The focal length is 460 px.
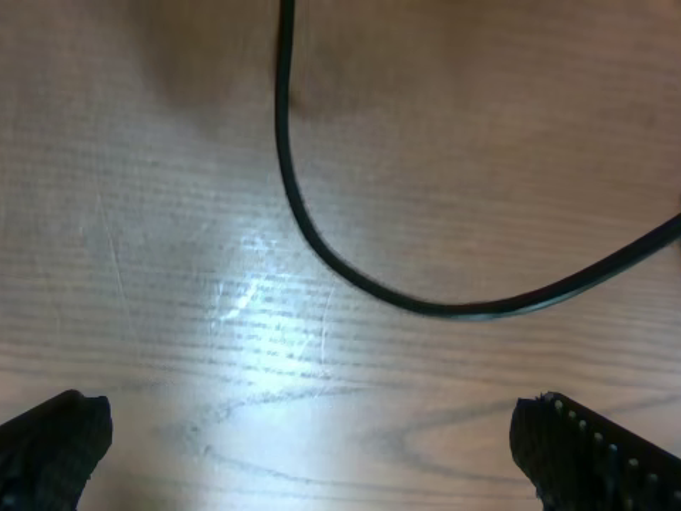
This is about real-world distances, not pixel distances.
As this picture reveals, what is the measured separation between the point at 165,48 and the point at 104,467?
205mm

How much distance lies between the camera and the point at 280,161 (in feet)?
0.565

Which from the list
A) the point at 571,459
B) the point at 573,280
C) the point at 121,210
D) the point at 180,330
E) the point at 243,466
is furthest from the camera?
the point at 243,466

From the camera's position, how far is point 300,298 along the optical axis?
202 mm

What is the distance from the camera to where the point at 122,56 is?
0.481 ft

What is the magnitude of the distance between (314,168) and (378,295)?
0.066 m

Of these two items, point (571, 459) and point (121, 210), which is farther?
point (121, 210)

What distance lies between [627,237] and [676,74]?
7.0 cm

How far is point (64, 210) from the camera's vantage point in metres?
0.166

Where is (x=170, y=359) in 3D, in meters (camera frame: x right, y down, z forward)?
(-0.077, 0.047, 0.205)

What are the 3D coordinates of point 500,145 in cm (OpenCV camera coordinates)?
(6.3, -4.3, 18.5)

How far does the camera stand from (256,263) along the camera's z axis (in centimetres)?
19.0

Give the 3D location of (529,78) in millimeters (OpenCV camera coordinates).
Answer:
(70, -66, 175)

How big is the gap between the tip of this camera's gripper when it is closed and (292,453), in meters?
0.169

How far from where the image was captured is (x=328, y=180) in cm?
17.9

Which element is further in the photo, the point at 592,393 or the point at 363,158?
the point at 592,393

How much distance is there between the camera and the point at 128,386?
20.8 centimetres

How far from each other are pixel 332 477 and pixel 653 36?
0.835 feet

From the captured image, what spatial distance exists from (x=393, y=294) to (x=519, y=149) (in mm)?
79

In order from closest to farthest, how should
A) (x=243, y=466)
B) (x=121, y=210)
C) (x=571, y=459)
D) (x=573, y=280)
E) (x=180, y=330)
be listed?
(x=571, y=459) → (x=121, y=210) → (x=180, y=330) → (x=573, y=280) → (x=243, y=466)

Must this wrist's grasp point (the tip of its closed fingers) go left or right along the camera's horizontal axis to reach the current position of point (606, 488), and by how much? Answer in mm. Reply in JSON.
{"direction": "right", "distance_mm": 50}

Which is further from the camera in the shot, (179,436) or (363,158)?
(179,436)

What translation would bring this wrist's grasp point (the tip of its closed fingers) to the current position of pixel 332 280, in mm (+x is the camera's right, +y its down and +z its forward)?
(3, -23, 105)

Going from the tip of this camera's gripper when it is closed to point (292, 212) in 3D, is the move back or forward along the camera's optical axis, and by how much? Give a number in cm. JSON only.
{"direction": "forward", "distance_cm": 8.8}

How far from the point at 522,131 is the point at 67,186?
0.570ft

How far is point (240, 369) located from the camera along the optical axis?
21.4cm

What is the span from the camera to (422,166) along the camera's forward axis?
0.183 meters
